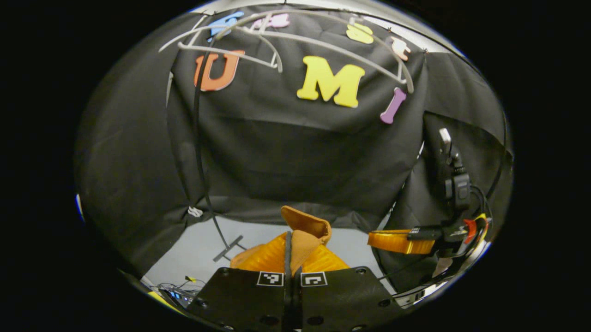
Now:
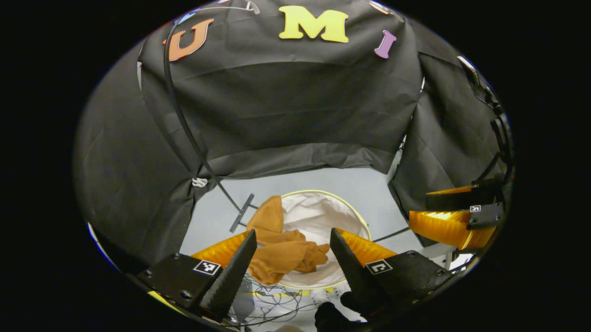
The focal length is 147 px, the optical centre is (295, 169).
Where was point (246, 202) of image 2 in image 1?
[235, 241]
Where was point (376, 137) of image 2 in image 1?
[367, 201]
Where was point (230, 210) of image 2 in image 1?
[218, 243]
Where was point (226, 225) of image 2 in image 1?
[211, 254]
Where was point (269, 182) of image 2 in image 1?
[259, 230]
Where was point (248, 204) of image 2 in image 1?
[235, 243]
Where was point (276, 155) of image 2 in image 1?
[270, 207]
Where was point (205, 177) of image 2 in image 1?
[201, 209]
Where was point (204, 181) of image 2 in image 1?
[199, 212]
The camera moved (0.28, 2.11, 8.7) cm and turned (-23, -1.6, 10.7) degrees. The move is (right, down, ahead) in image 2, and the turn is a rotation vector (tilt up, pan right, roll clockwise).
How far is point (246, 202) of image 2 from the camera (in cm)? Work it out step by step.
Match in image 1: (235, 241)
Lens distortion: too large to triangulate
Depth: about 92.2 cm
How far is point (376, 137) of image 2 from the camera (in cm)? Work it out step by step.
Match in image 1: (367, 201)
Lens distortion: too large to triangulate
Depth: about 97.8 cm
